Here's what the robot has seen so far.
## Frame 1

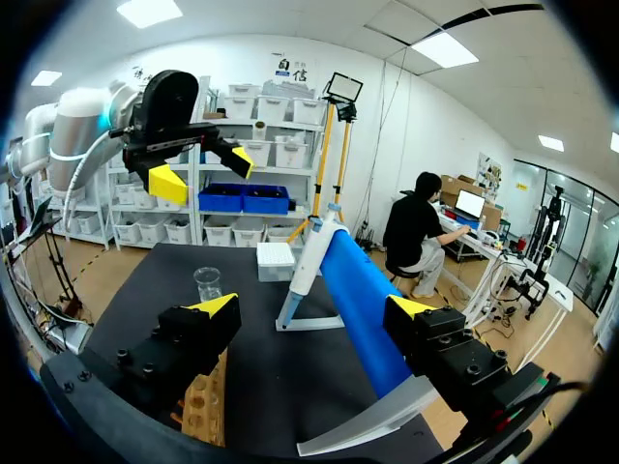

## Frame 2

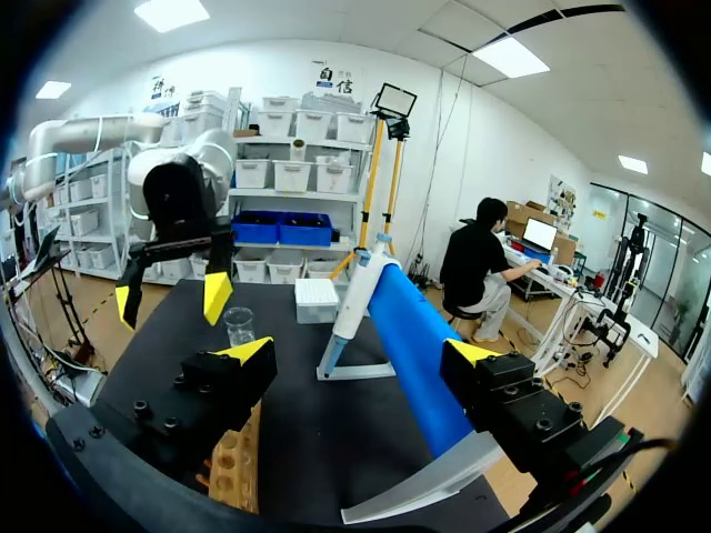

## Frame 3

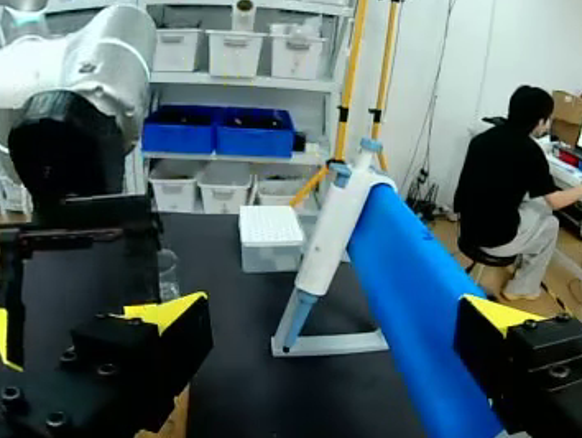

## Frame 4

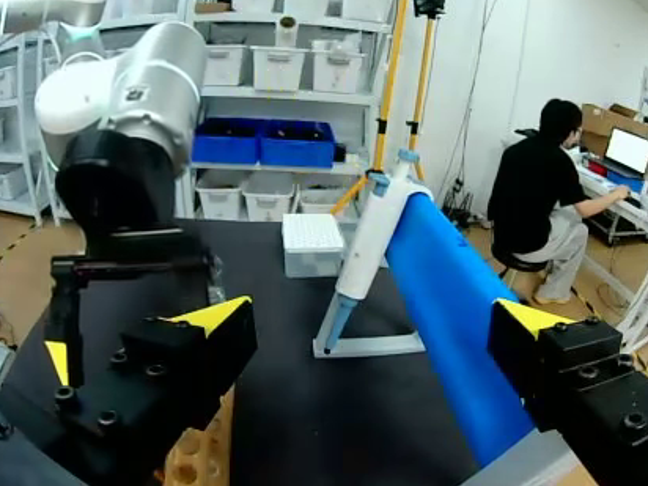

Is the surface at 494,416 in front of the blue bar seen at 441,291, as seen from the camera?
yes

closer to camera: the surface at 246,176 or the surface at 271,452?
surface at 271,452

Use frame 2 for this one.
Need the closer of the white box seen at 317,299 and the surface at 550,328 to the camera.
white box seen at 317,299

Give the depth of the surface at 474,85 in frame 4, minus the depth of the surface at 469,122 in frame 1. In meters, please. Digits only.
-0.38

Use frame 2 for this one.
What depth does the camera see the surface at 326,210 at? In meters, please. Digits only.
2.35

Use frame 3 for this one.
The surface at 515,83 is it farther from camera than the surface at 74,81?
yes

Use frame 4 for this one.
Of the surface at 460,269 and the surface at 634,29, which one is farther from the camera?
surface at 634,29

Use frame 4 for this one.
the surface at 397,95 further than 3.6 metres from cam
no

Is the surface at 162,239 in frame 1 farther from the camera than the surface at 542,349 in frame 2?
yes

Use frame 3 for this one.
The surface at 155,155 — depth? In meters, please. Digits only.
1.78

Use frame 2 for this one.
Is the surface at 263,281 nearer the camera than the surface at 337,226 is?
yes

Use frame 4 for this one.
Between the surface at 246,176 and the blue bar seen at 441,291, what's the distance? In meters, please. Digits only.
2.10

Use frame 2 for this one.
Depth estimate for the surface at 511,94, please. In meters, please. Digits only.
1.93

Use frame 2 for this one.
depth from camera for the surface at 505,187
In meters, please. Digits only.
2.70

